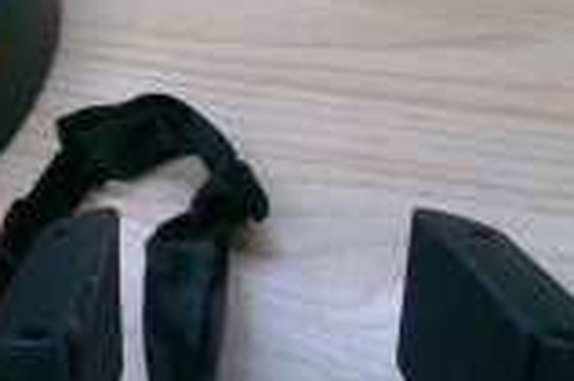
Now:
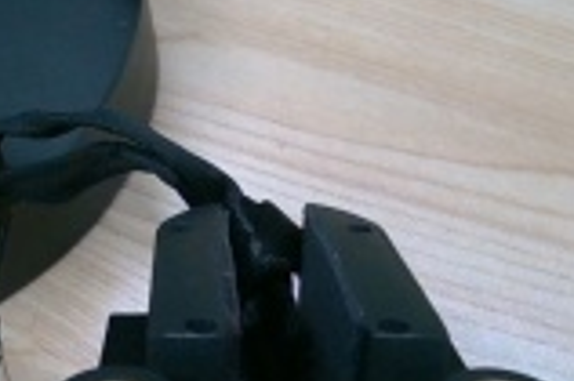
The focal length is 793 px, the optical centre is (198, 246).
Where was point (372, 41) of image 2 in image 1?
out of view
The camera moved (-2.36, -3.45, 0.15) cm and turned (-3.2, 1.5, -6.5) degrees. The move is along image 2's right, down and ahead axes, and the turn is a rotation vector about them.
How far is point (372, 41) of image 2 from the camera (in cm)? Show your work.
In image 1: out of view, so can't triangulate
Depth ≈ 20.9 cm
